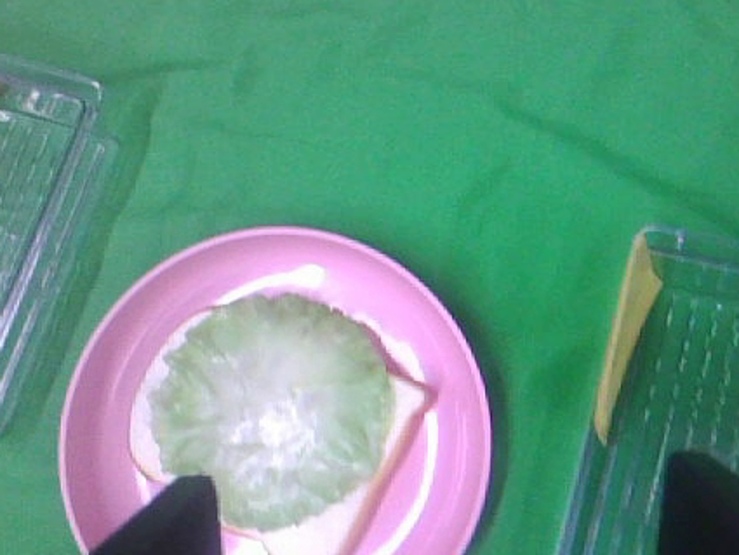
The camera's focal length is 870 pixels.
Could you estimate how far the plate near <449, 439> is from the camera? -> 0.424 meters.
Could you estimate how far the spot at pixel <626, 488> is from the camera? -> 0.414 meters.
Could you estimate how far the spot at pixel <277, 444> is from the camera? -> 0.420 meters.
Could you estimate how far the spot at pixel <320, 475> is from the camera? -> 0.414 meters.
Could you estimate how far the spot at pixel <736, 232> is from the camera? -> 0.433 meters.
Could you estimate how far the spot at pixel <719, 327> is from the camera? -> 0.424 meters.
